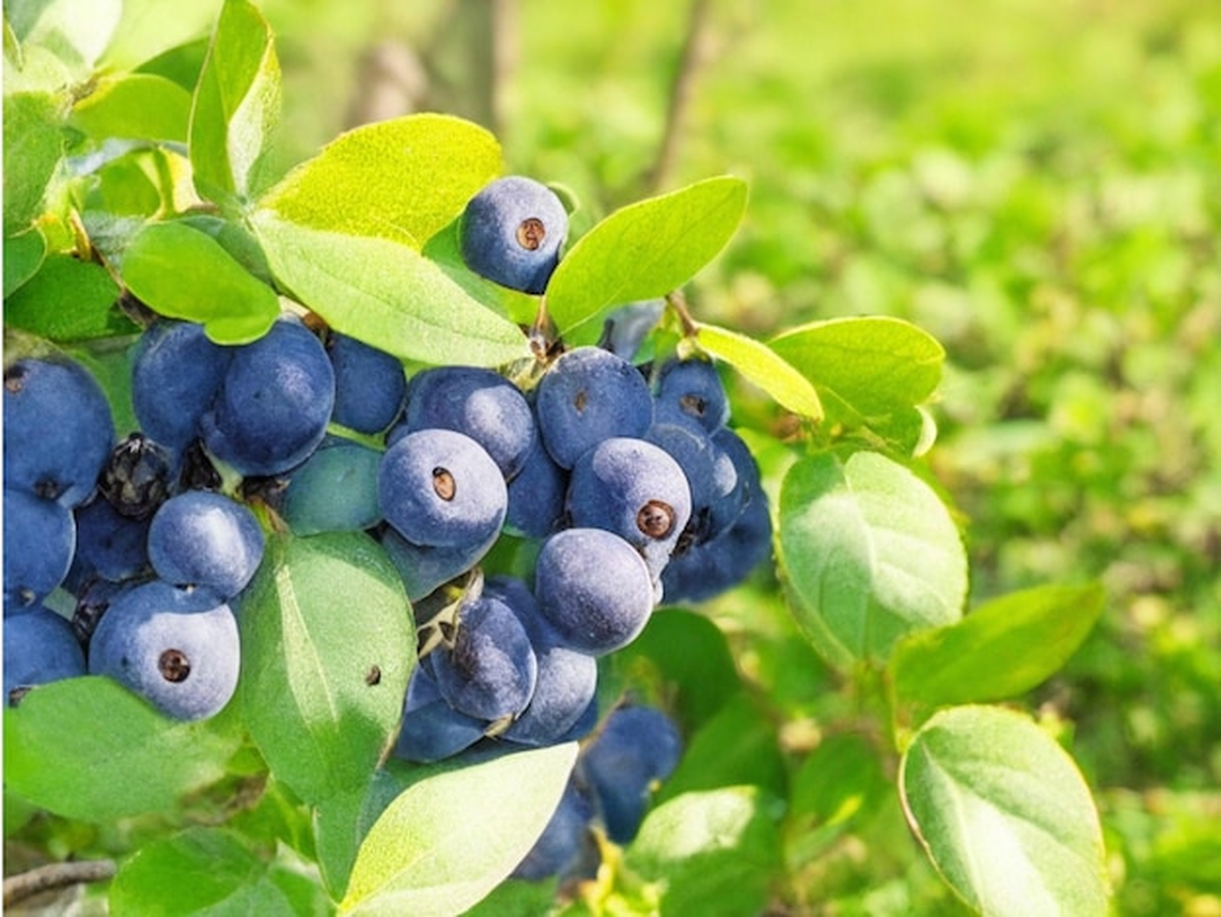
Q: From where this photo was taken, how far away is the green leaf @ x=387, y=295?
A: 9.5 inches
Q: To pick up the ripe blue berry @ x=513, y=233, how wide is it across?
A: 0.5 inches
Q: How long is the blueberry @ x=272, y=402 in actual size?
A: 0.6 inches
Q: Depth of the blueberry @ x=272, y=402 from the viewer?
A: 9.3 inches
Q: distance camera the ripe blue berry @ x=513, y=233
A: 9.9 inches
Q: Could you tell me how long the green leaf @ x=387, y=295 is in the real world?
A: 1.2 inches
